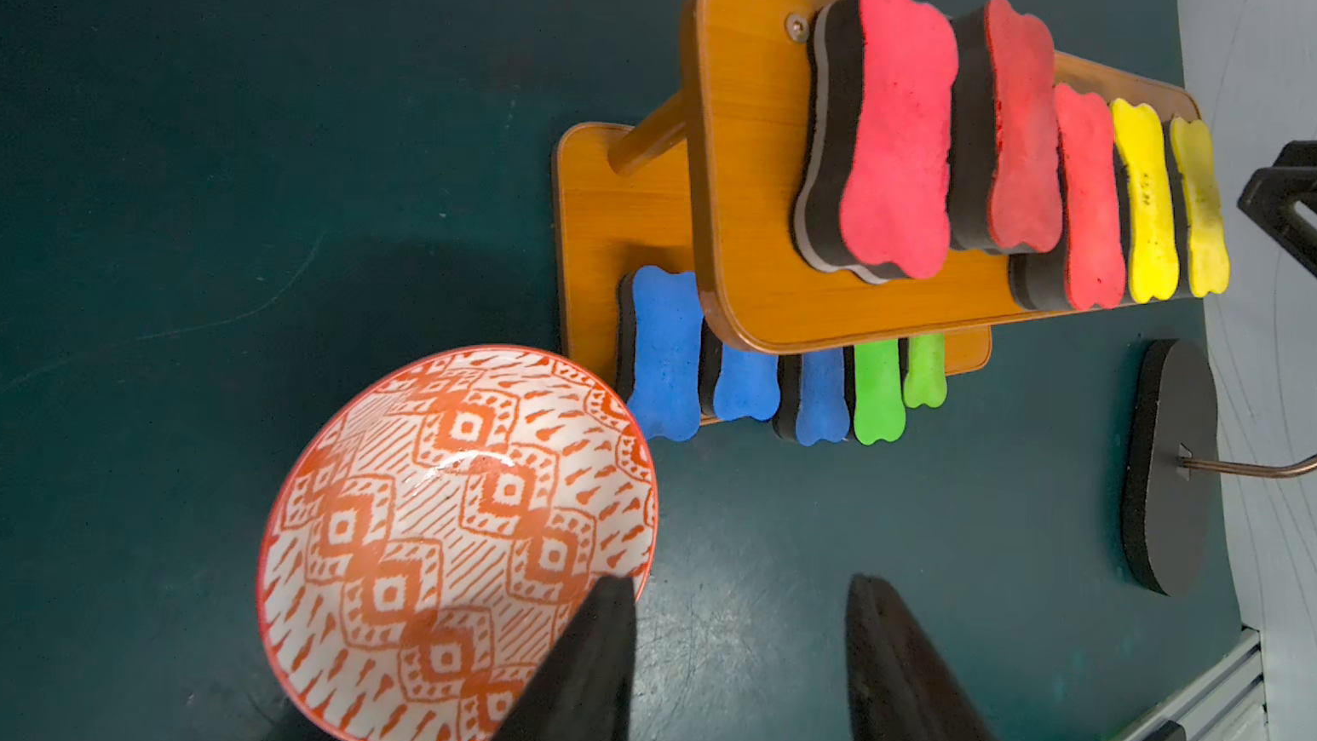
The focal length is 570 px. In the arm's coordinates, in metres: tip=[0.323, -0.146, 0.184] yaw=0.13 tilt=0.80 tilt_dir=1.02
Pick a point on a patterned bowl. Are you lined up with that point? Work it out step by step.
Patterned bowl: at (456, 544)
Spot straight below the gripper: (528, 469)
Error right in the picture ≈ -0.024 m
Error up in the picture ≈ -0.024 m
Picture right, in the arm's axes = (cos(yaw), sin(yaw)) = (cos(0.13), sin(0.13)) = (0.992, 0.130)
Picture up, in the arm's axes = (-sin(yaw), cos(yaw)) = (-0.130, 0.992)
Move = error right * picture right + error up * picture up = -0.024 * (0.992, 0.130) + (-0.024) * (-0.130, 0.992) = (-0.021, -0.027) m
New position = tip + move = (0.323, -0.146) + (-0.021, -0.027) = (0.302, -0.173) m
Distance to move = sqrt((-0.021)^2 + (-0.027)^2) = 0.034 m
Lined up (within 0.02 m)? 0.034 >= 0.02, so no
